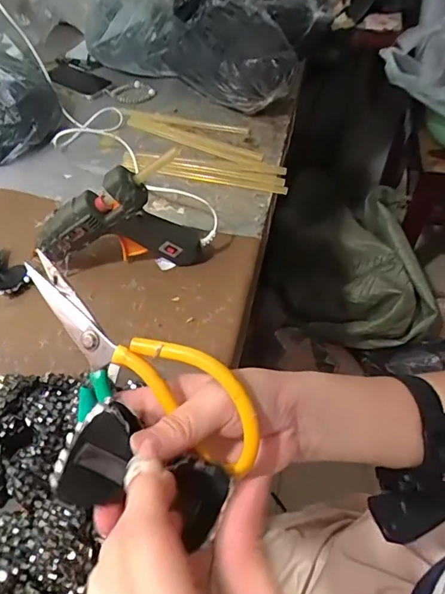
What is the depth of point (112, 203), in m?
0.55
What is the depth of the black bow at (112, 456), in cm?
24.5
